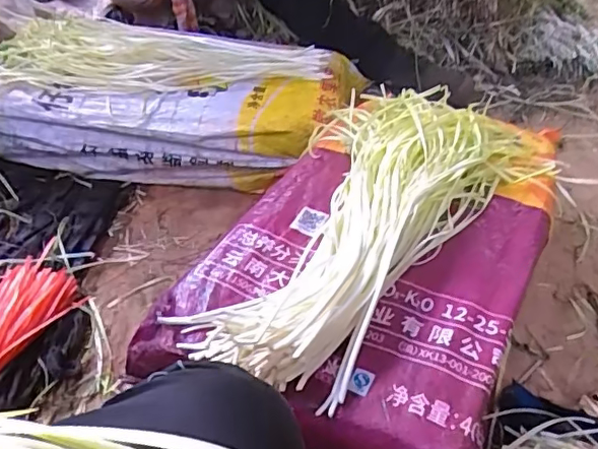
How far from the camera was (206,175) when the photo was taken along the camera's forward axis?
1084mm

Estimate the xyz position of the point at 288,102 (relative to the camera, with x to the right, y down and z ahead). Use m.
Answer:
(-0.020, -0.236, 1.094)

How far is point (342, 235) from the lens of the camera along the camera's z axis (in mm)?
701

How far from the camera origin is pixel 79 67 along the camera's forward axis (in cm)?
108.2

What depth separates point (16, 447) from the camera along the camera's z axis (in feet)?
0.831

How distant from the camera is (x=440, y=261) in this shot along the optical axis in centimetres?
73.3

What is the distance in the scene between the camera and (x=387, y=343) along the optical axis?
0.626m

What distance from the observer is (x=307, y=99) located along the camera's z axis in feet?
3.589

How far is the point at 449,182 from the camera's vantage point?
79.6cm

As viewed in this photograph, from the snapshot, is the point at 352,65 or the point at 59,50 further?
the point at 352,65

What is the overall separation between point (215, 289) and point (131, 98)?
530 mm

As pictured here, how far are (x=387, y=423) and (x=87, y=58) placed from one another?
2.896 ft

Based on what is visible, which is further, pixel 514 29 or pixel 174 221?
pixel 514 29

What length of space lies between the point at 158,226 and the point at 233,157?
7.26 inches

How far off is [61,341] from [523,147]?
782mm

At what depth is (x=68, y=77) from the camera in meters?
1.081

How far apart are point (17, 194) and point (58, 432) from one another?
36.94 inches

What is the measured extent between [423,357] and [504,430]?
170 mm

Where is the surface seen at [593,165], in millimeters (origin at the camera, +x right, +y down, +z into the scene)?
(660, -133, 1271)

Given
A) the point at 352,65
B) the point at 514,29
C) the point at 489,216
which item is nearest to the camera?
the point at 489,216

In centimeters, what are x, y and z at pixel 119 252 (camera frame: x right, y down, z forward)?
(-30.9, 4.8, 97.7)

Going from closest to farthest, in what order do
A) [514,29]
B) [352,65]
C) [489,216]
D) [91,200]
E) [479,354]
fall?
[479,354], [489,216], [91,200], [352,65], [514,29]

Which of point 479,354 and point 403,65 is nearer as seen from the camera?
point 479,354
